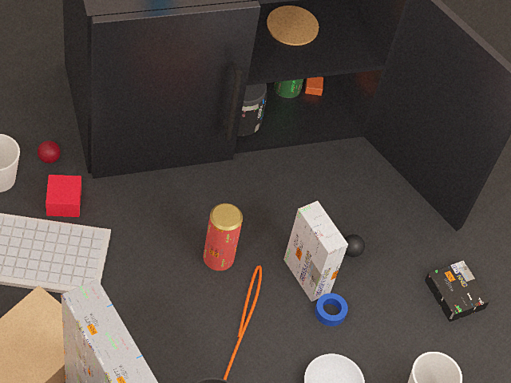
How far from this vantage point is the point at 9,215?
1.770 m

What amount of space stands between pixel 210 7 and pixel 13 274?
21.32 inches

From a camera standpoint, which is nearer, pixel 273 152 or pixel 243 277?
pixel 243 277

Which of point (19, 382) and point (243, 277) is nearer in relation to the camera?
point (19, 382)

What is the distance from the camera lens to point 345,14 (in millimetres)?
1882

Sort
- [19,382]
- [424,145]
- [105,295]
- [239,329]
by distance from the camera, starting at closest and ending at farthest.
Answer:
[105,295]
[19,382]
[239,329]
[424,145]

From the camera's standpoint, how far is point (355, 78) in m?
1.965

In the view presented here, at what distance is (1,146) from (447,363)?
32.77 inches

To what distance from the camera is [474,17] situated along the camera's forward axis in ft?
7.266

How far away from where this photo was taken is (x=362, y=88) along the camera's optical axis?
194.0 centimetres

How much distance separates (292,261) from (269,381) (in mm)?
216

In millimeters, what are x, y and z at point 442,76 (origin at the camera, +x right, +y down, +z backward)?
(307, -188, -1715)

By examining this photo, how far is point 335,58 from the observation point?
1816 mm

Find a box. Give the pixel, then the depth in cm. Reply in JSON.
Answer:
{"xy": [457, 290], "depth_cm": 178.0}

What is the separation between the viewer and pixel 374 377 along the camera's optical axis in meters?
1.697

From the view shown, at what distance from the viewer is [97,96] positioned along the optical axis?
1.668 metres

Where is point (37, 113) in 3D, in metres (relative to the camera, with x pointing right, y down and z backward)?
(-0.401, -0.143, -1.920)

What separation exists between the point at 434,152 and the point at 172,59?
0.499 meters
